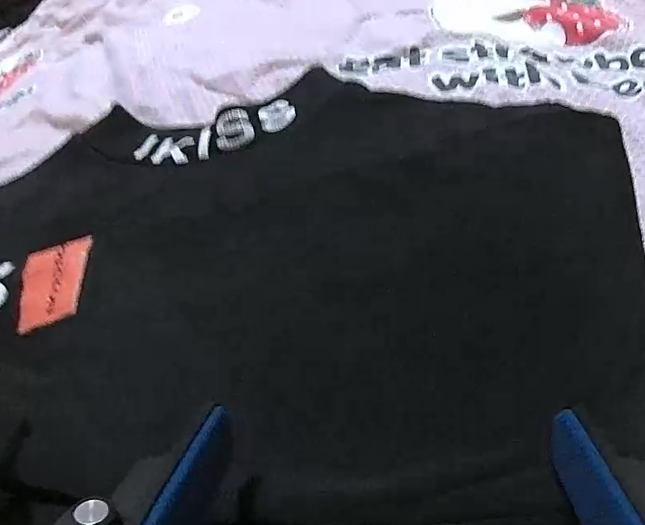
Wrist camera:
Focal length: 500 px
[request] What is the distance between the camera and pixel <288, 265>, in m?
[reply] around 0.177 m
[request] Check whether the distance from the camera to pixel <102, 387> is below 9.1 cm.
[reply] no
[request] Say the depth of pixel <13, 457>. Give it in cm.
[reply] around 14.8 cm
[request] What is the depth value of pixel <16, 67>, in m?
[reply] around 0.498 m
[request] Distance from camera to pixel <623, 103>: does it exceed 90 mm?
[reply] yes
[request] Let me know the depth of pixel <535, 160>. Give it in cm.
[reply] around 17.6 cm
